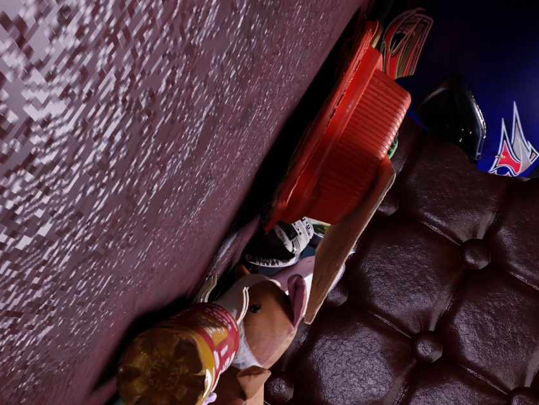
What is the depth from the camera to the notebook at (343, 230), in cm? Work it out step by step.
Edges: (391, 165), (303, 321)
Actual size parallel to the image plane ~ 17.4 cm
Apparent size = sqrt((391 - 303)**2 + (321 - 165)**2) = 179 px
Focal length ~ 590 px
Depth = focal length * actual size / apparent size = 590 * 17.4 / 179 = 57.4 cm
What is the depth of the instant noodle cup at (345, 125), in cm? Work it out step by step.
Edges: (375, 22), (268, 230)
Actual size parallel to the image plane ~ 21.9 cm
Apparent size = sqrt((375 - 268)**2 + (230 - 22)**2) = 234 px
Depth = focal length * actual size / apparent size = 590 * 21.9 / 234 = 55.2 cm
